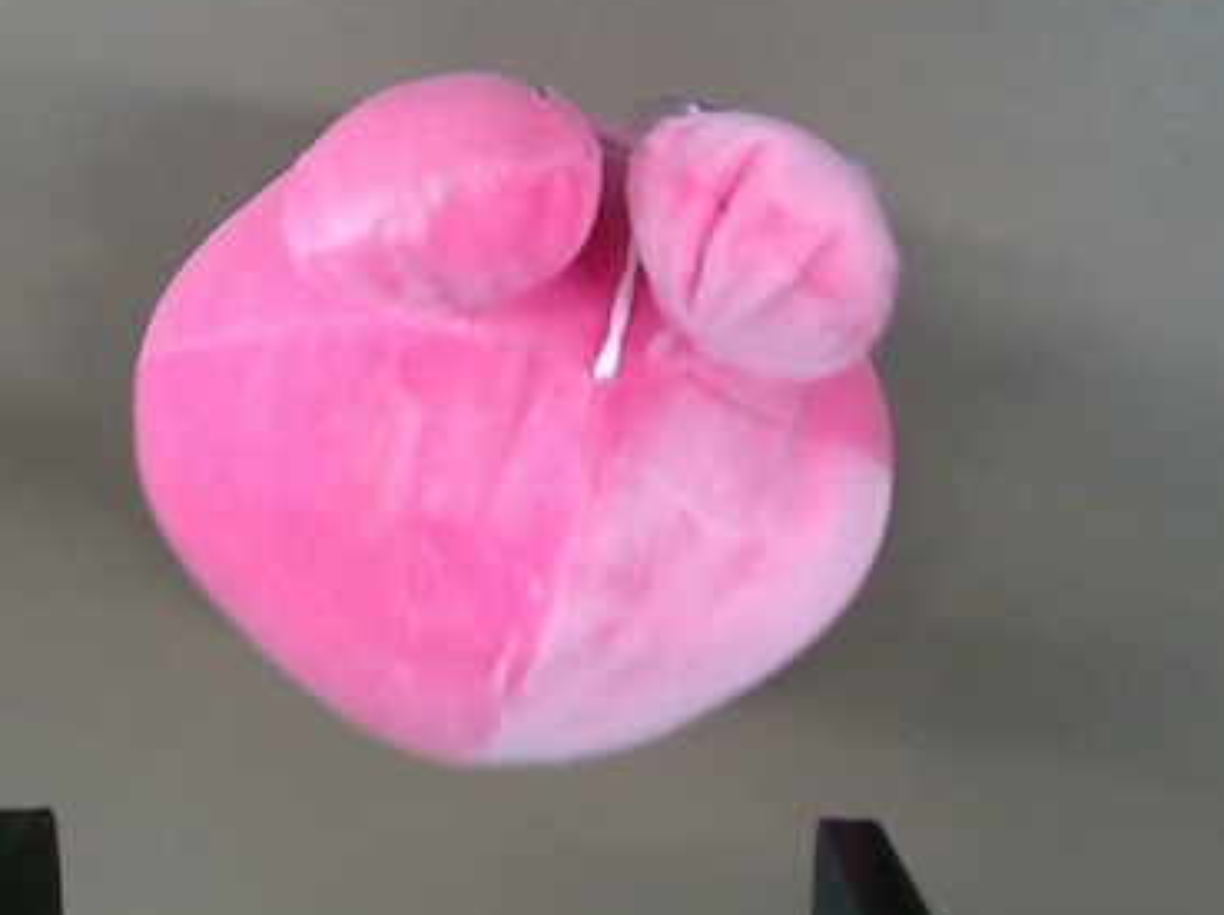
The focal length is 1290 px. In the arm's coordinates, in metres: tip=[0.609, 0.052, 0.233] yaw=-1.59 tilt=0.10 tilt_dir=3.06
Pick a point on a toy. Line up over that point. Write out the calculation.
Toy: at (515, 445)
Spot straight below the gripper: (480, 574)
Gap right in the image ≈ 0.007 m
Gap up in the image ≈ 0.026 m
Image right, in the arm's axes = (cos(yaw), sin(yaw)) = (cos(-1.59), sin(-1.59)) = (-0.019, -1.000)
Image up, in the arm's axes = (-sin(yaw), cos(yaw)) = (1.000, -0.019)
Move = gap right × image right + gap up × image up = 0.007 × (-0.019, -1.000) + 0.026 × (1.000, -0.019) = (0.026, -0.007) m
New position = tip + move = (0.609, 0.052) + (0.026, -0.007) = (0.635, 0.045) m
Length of the move = √(0.026² + (-0.007)²) = 0.027 m
Lined up before moving (within 0.02 m)? 0.027 ≥ 0.02, so no
